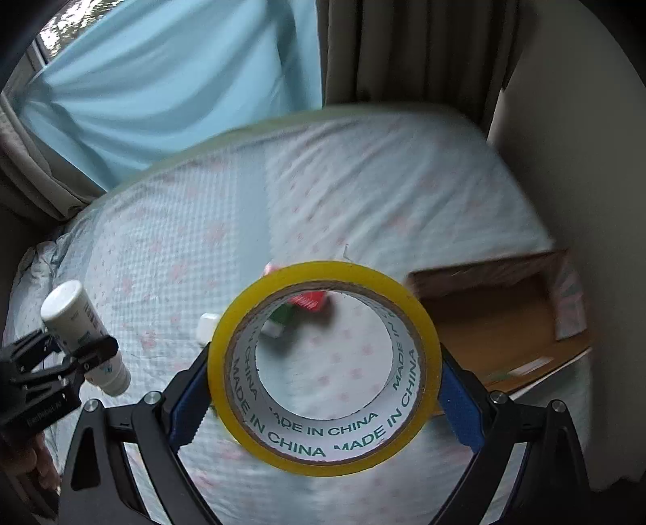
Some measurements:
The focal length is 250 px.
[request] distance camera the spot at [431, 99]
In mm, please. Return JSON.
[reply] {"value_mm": 566}
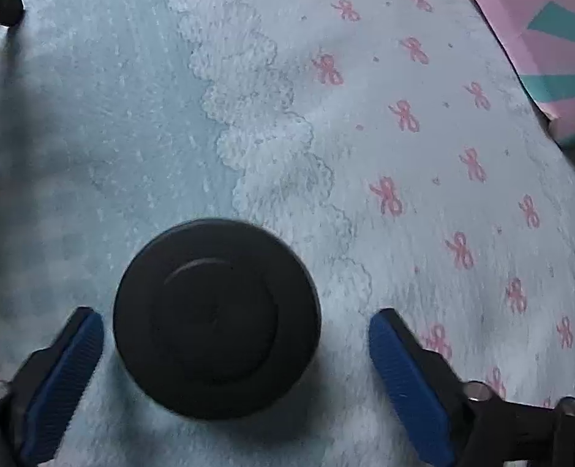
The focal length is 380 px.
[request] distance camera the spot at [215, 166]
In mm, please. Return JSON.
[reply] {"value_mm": 135}
